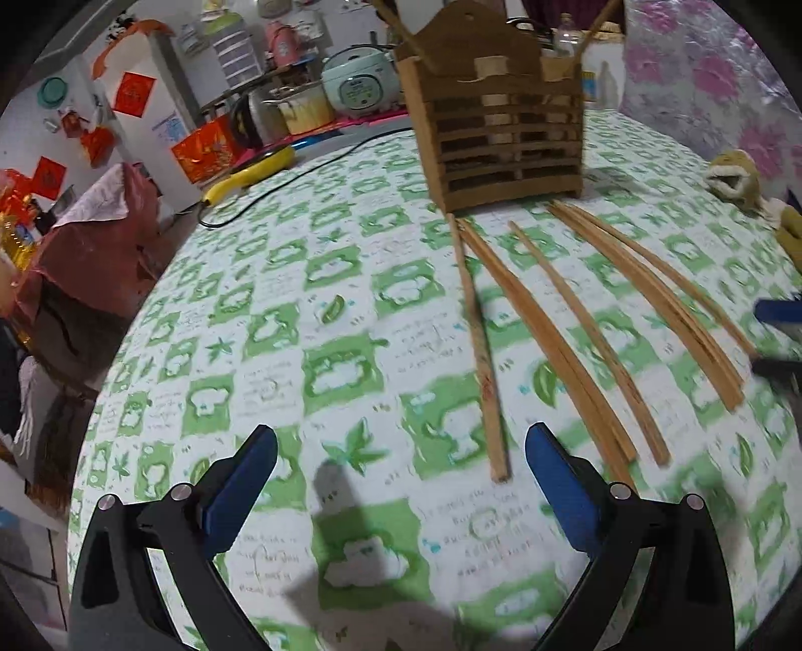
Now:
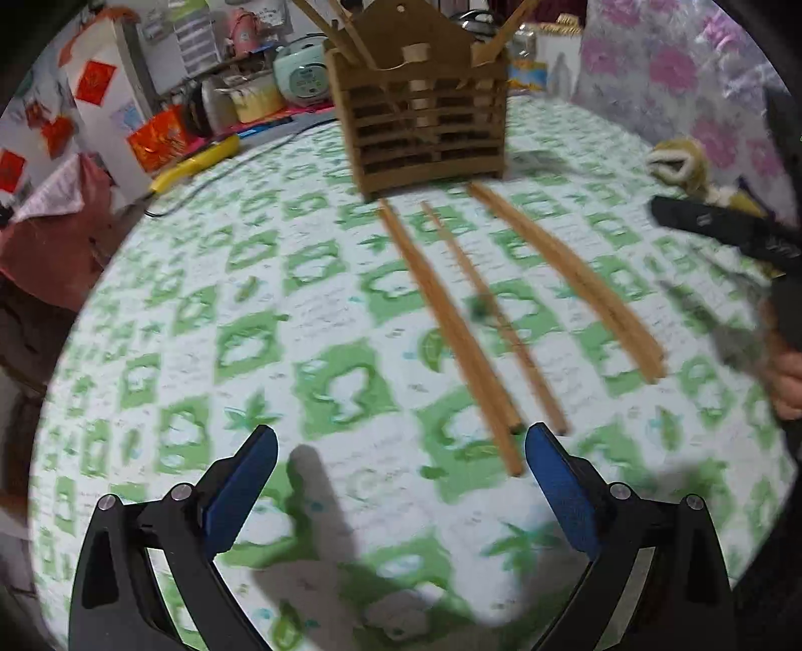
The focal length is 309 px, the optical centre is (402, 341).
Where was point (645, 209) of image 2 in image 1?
[712, 229]
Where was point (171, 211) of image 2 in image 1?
[229, 222]
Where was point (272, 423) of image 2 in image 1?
[379, 458]
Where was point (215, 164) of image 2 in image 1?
[271, 175]
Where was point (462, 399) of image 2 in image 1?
[579, 434]
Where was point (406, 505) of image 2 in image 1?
[527, 543]
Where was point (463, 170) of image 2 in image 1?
[546, 189]
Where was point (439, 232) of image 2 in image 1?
[533, 256]
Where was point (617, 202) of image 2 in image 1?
[686, 222]
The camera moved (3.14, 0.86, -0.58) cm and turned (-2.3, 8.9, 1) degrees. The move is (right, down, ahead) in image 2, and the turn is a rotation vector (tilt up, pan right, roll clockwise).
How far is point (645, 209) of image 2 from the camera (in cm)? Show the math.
Same point in image 1: (712, 229)
Lens distortion: too large to triangulate
Estimated depth ≈ 21.8 cm
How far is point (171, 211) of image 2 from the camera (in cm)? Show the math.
Same point in image 1: (229, 222)
Lens distortion: too large to triangulate
Estimated depth ≈ 33.3 cm
